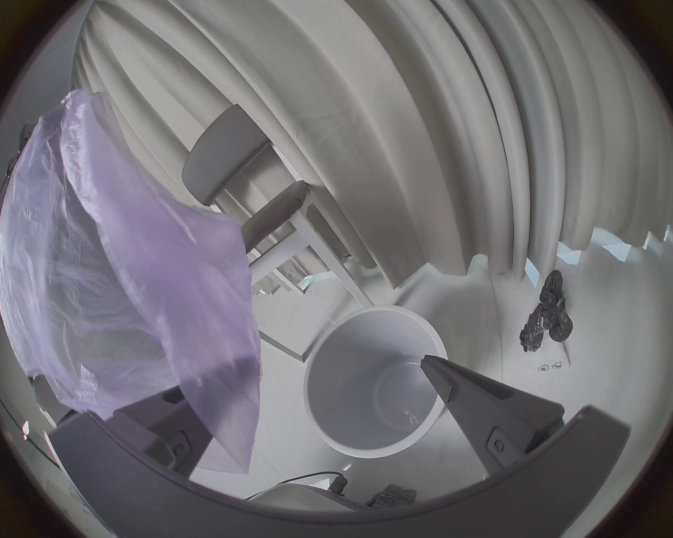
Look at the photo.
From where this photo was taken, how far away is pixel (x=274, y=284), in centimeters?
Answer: 106.4
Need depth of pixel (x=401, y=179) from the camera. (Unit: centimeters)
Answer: 38.8
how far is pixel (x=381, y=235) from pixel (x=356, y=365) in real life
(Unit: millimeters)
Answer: 329
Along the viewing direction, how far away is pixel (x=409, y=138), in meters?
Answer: 0.277
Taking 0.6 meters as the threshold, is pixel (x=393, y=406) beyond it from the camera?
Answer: no
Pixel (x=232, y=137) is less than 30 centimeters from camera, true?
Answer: no
